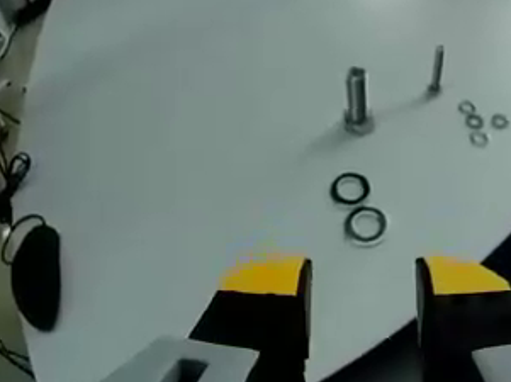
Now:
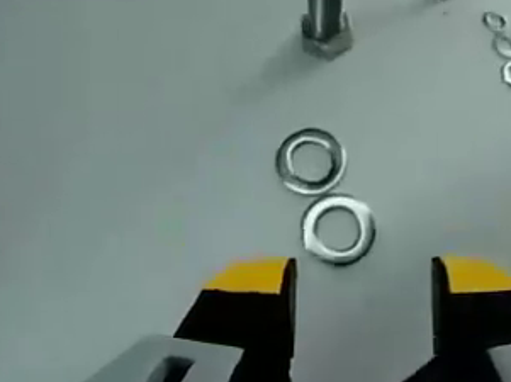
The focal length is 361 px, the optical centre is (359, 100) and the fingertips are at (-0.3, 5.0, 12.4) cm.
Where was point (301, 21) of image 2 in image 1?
[343, 112]
